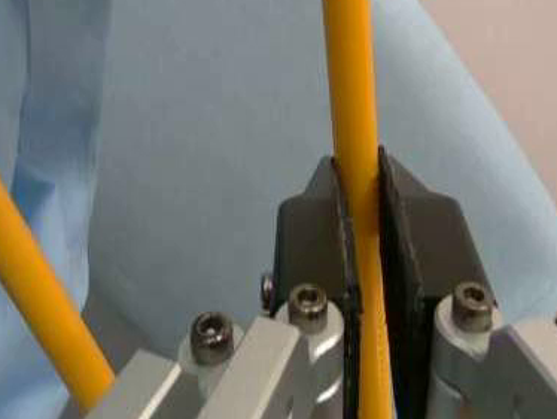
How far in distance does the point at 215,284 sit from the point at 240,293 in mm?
27

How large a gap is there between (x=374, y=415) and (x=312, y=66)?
34.3 cm

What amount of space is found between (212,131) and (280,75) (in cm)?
7.9

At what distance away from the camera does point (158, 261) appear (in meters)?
0.50

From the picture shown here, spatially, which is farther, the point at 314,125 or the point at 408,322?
the point at 314,125

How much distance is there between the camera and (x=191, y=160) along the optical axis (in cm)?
47.8

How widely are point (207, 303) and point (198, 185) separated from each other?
9.3cm

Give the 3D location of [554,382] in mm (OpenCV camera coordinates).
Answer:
(38, 18, 63)

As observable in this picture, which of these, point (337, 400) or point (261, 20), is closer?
point (337, 400)

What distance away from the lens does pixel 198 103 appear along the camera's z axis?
18.24 inches

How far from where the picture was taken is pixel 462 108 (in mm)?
432

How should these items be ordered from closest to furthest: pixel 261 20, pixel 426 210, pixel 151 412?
pixel 151 412 < pixel 426 210 < pixel 261 20

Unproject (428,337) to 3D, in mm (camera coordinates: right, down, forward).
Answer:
(29, 18, 91)

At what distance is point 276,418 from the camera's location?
0.07 meters

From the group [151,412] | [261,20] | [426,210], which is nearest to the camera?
[151,412]

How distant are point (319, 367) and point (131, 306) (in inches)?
18.22

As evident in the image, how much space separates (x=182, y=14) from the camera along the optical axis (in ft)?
1.46

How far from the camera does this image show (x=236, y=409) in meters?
0.07

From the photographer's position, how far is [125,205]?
49.5 centimetres

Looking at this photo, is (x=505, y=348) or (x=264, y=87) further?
(x=264, y=87)

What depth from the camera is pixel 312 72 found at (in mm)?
439

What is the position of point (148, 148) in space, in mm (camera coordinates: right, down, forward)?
(-126, -45, 481)

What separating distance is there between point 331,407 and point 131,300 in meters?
0.46
